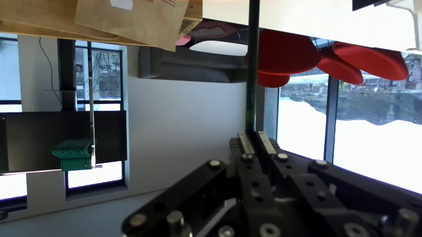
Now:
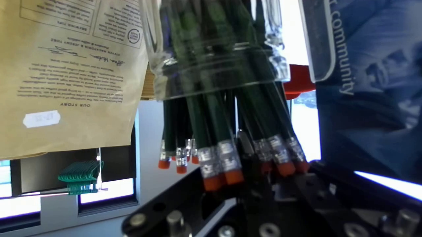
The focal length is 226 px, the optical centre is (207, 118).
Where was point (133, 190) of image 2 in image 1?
[121, 174]
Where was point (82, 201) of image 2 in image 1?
[70, 186]
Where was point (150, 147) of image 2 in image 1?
[140, 132]
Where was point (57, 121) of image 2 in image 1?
[130, 8]
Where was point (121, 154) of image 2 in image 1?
[113, 135]
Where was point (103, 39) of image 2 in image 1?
out of view
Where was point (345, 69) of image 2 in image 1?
out of view
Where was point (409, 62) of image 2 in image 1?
out of view
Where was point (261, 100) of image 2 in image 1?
out of view
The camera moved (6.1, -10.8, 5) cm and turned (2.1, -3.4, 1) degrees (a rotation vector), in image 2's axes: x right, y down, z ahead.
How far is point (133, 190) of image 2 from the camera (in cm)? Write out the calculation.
Match in image 1: (121, 174)
Lens distortion: small
With the camera's turn undone = (121, 174) rotated by (-2.1, 3.4, -1) degrees = (136, 183)
Shift in y = 183 - 190 = -7 px, too small to triangulate
Depth by eye ≈ 439.7 cm
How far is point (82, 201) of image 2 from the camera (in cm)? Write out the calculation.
Match in image 1: (70, 186)
Lens distortion: small
With the camera's turn undone = (70, 186) rotated by (-2.1, 3.4, -1) degrees = (87, 195)
Shift in y = 195 - 201 = -6 px, too small to triangulate
Depth by eye ≈ 406.5 cm
